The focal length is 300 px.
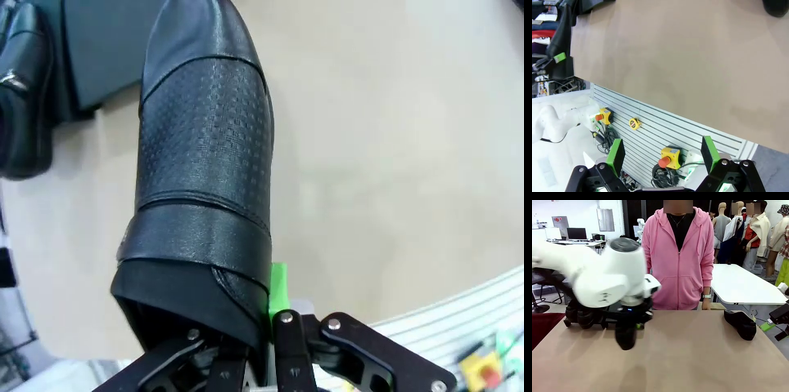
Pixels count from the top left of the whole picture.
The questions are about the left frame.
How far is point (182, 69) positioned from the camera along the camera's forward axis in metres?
0.127

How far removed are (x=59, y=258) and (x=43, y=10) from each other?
0.397 metres

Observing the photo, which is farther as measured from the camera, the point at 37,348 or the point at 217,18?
the point at 37,348

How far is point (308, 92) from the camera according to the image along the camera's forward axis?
13.90 inches

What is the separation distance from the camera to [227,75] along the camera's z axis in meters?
0.124

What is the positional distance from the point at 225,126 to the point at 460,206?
34.7 centimetres

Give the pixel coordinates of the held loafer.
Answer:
[205,164]

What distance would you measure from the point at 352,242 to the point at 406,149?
0.440ft

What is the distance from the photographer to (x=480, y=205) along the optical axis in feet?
1.075

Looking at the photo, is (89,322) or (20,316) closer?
(89,322)

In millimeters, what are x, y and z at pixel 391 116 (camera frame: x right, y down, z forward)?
(159, -106, 342)

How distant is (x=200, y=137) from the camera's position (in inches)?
4.55

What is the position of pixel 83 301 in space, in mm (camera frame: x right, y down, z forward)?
(-293, 162, 399)

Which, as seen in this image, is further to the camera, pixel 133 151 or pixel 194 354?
pixel 133 151

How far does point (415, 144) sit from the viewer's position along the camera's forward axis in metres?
0.339

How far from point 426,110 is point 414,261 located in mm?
195

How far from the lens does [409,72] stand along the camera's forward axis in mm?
337

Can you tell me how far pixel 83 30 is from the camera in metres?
0.298
